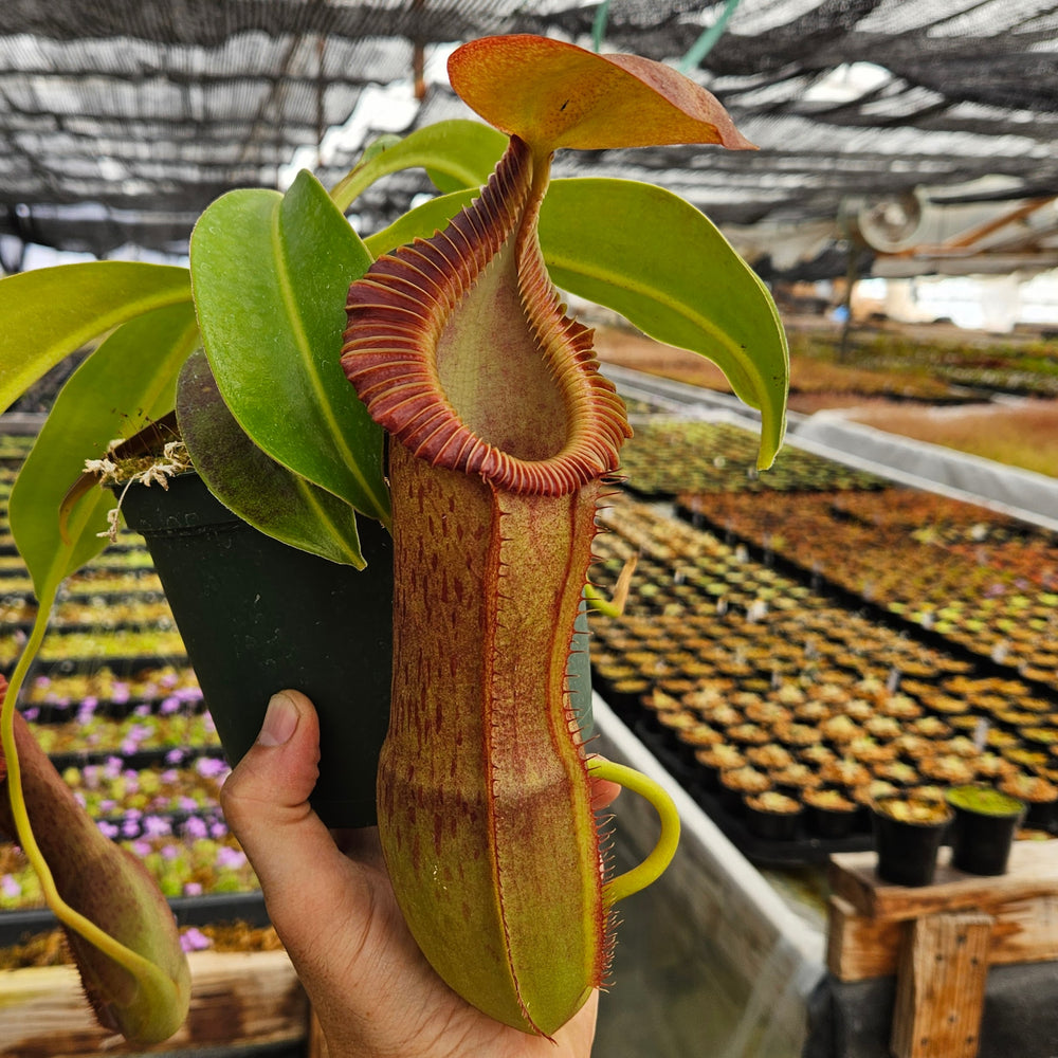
1. Does the red peristome have a width larger than 5 cm? Write 1 for yes and 0 for no.
1
2. Farther one, the broad glossy leaf @ column 653, row 279 or the red peristome?
broad glossy leaf
3. What's the depth to the black plastic pot @ column 277, row 630 (cm)?
40.4
4. What is the distance between the broad glossy leaf @ column 653, row 279 and the black plastic pot @ column 277, row 630, measured point to point (cm)?
15.8
